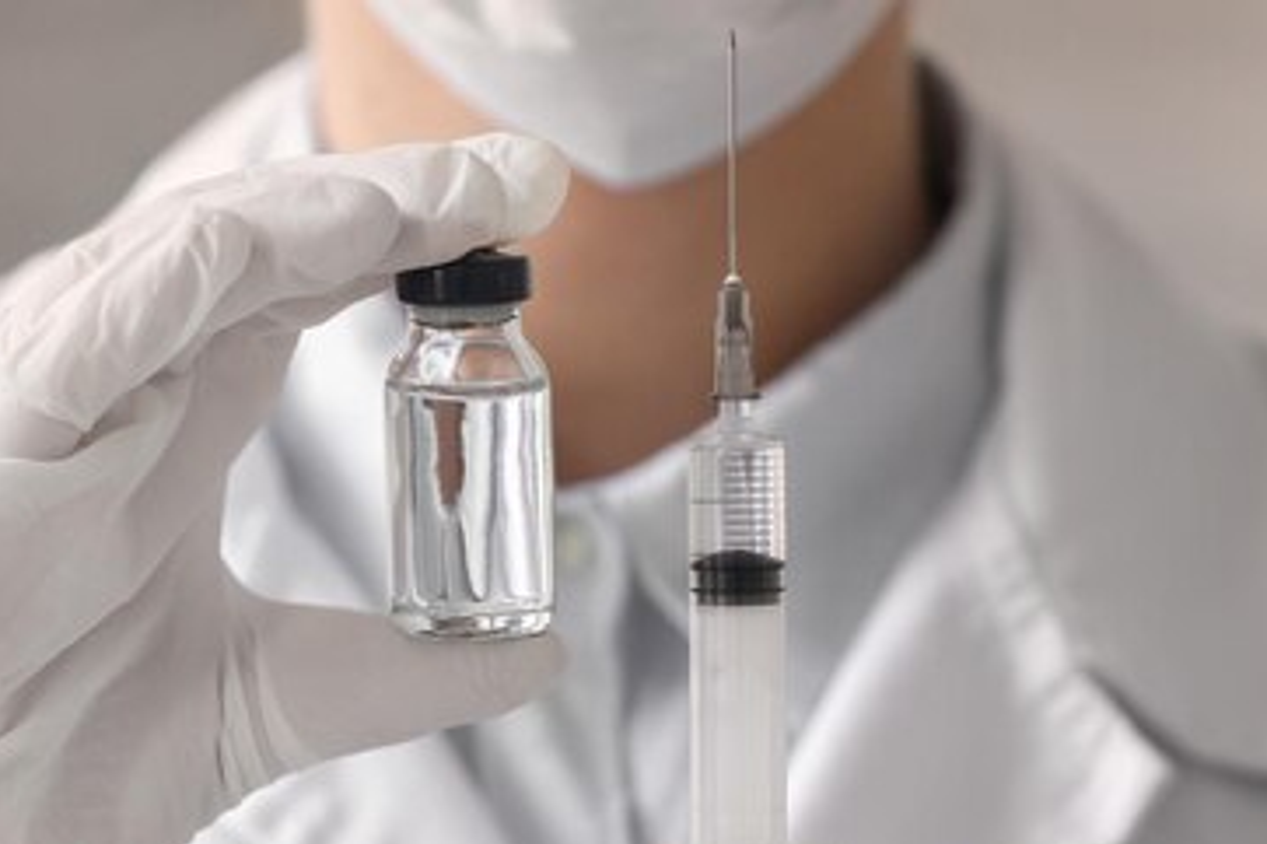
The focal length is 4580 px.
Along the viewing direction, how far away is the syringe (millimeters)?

677 millimeters

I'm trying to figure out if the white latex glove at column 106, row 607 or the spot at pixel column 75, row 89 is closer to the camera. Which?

The white latex glove at column 106, row 607

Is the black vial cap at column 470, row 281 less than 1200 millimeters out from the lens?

Yes

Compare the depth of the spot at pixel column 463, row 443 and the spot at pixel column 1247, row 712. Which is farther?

The spot at pixel column 1247, row 712

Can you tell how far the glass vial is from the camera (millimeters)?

701 millimeters

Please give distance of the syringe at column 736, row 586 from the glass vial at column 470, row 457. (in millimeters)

50 millimeters

